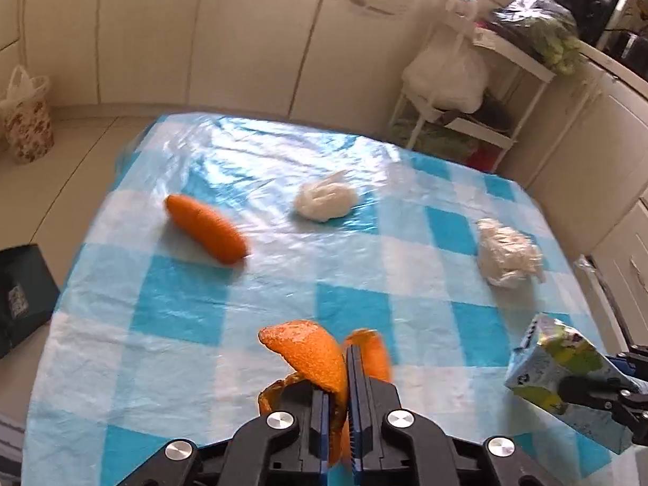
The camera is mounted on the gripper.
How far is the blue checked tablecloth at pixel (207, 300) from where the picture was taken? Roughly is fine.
~19 centimetres
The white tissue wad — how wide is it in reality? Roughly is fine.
~3 centimetres
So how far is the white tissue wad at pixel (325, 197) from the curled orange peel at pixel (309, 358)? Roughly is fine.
~18 centimetres
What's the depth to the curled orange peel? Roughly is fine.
~10 centimetres
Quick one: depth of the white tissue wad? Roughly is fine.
~25 centimetres
